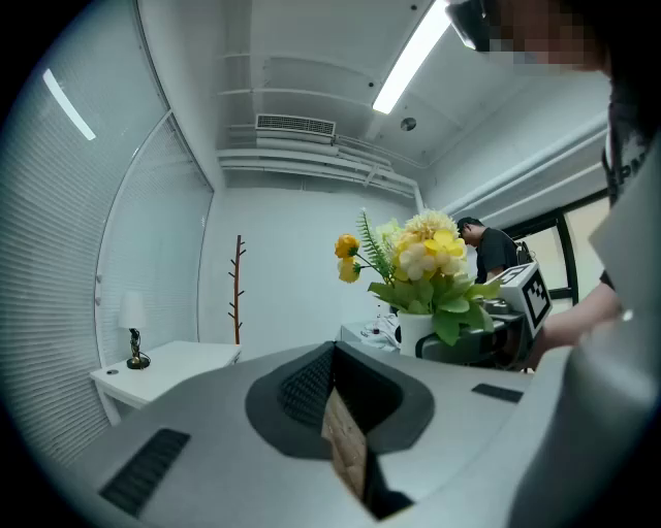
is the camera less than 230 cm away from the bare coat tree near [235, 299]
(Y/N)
Y
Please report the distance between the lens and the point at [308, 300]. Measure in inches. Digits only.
75.9
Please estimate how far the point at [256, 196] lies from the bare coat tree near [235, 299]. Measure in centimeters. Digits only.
149.1
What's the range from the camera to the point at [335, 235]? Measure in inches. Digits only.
86.4
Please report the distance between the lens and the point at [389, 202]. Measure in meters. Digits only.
2.607
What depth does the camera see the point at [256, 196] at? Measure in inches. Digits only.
79.7
